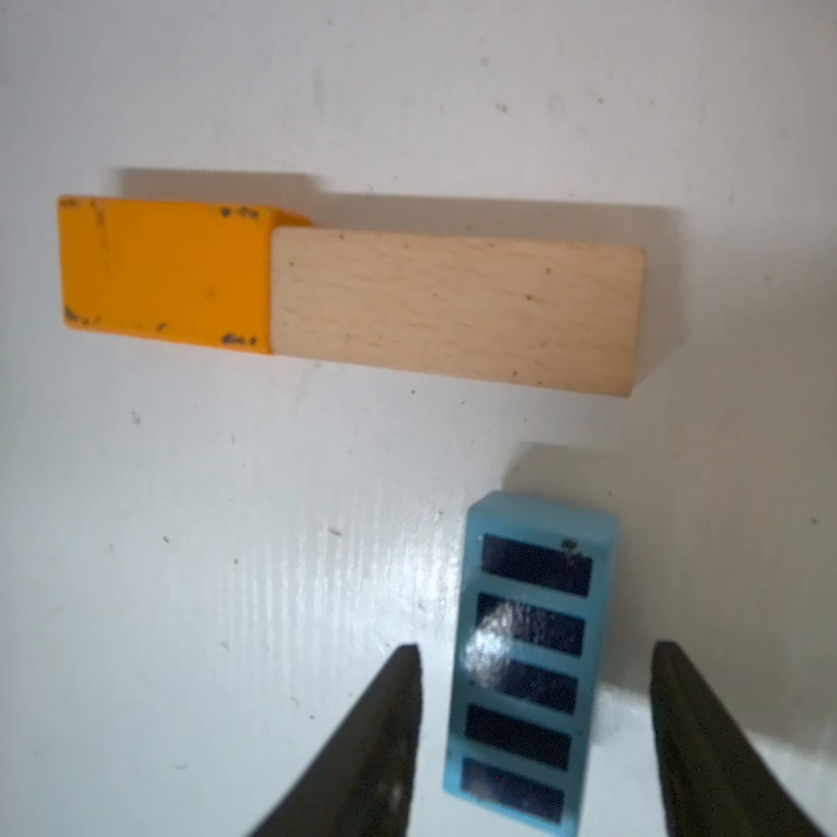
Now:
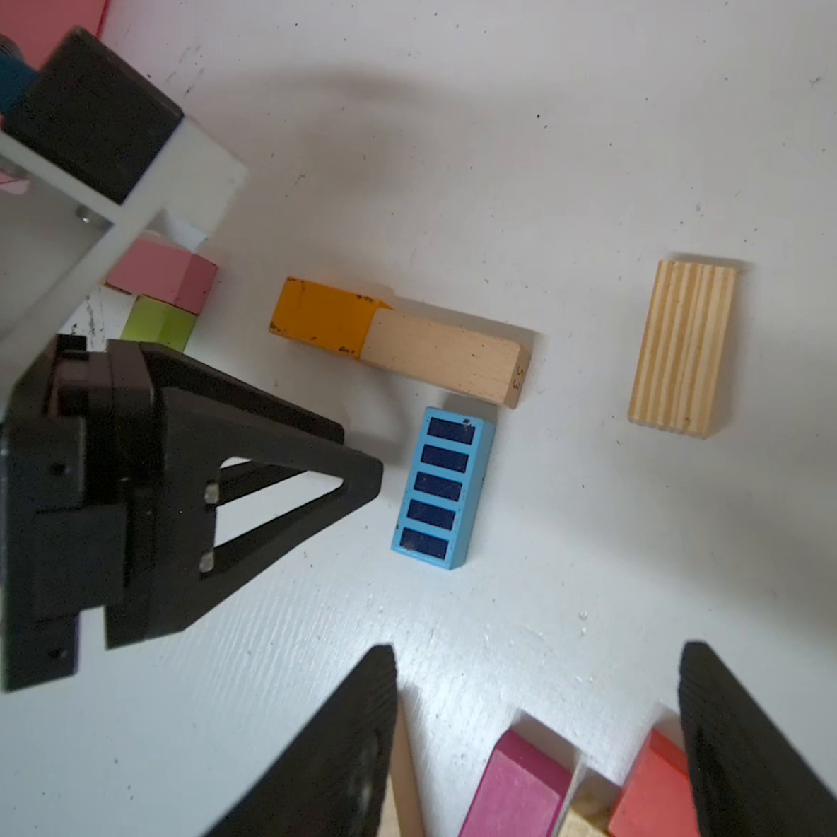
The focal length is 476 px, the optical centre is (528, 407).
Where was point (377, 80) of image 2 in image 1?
out of view
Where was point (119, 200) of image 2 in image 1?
moved
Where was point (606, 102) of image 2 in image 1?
out of view
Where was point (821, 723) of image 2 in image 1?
out of view
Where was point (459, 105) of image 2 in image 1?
out of view
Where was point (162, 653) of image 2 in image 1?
out of view
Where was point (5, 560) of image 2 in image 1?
moved
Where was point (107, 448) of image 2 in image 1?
moved
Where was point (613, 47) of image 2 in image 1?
out of view
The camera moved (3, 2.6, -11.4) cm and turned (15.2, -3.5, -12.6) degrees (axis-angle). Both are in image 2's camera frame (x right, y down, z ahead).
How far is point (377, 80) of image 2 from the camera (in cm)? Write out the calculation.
Same point in image 1: out of view, so can't triangulate
Estimated depth ≈ 26.8 cm
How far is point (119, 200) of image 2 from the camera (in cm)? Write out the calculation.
Same point in image 1: it moved, so can't triangulate
Estimated depth ≈ 12.5 cm
